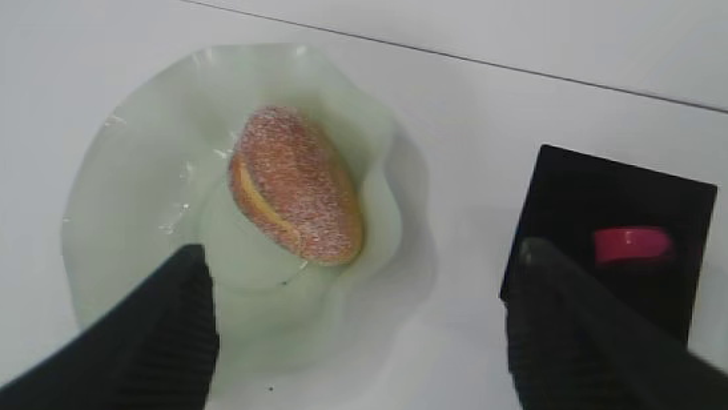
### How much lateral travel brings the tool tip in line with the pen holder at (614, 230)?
10.9 cm right

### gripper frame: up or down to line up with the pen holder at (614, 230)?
down

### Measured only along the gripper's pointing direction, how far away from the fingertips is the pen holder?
12.8 cm

